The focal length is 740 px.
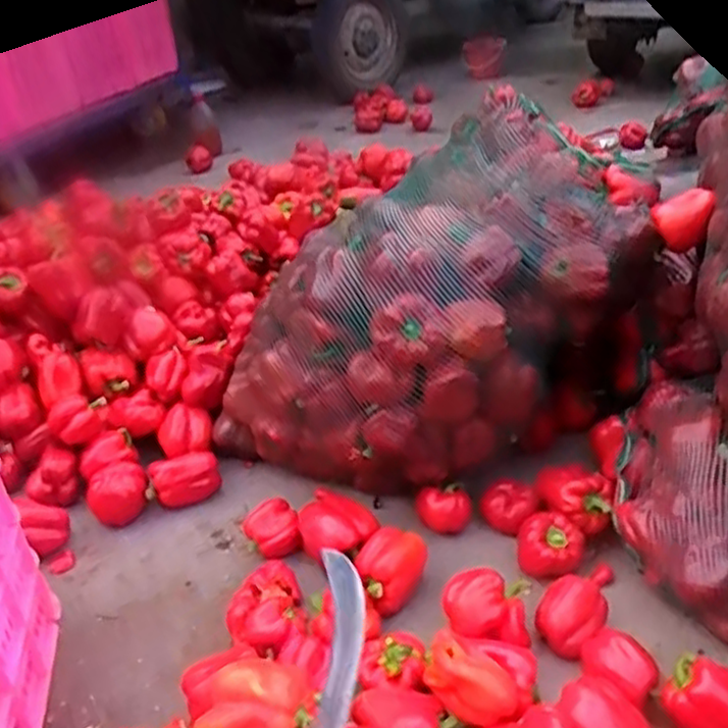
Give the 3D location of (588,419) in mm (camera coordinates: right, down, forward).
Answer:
(347, 86, 1137)

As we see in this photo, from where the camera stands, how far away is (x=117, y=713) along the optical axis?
842 millimetres

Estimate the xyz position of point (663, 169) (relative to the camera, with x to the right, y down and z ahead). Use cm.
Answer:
(55.6, -36.1, 136.6)

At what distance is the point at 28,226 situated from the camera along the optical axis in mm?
1322

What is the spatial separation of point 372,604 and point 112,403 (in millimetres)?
555

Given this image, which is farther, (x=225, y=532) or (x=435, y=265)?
(x=225, y=532)

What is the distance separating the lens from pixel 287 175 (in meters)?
1.870

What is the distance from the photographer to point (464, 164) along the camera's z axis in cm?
112.4

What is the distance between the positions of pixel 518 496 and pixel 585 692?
0.301 metres

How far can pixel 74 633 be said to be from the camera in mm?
936

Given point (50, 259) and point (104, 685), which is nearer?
point (104, 685)

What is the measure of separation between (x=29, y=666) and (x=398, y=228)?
0.684 m

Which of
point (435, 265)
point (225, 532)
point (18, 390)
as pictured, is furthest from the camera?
point (18, 390)

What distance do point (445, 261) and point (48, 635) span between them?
68.0 centimetres

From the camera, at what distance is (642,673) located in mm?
763

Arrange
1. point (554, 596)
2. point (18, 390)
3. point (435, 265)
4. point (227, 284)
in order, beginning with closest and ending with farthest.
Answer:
point (554, 596)
point (435, 265)
point (18, 390)
point (227, 284)

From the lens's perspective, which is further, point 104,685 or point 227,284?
point 227,284

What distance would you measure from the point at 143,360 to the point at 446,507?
567 mm

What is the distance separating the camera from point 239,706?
2.087 feet

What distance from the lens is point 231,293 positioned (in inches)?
53.94

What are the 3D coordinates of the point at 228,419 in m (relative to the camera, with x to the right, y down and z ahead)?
(-0.207, 0.085, 1.126)

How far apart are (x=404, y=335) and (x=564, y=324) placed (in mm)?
234

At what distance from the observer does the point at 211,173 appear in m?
2.652
